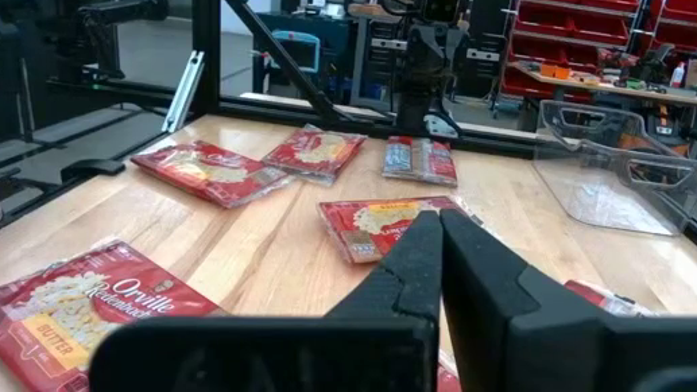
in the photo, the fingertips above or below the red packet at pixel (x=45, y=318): above
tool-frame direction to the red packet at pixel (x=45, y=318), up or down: down
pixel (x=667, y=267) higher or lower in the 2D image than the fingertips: lower
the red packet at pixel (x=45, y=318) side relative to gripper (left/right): left
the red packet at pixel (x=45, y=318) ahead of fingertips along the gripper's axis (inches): 5
